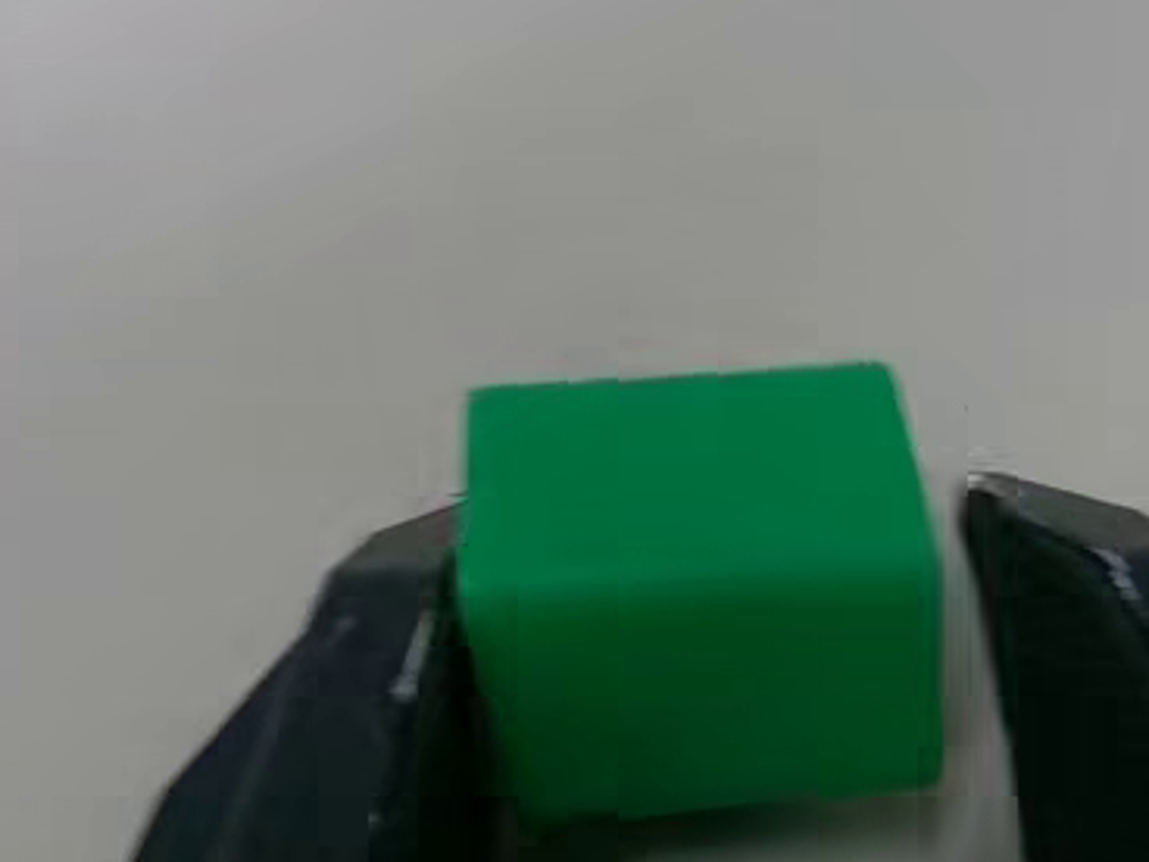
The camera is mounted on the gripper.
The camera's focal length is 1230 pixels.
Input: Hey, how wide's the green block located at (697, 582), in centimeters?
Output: 3.0
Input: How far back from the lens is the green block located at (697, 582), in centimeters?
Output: 7.4
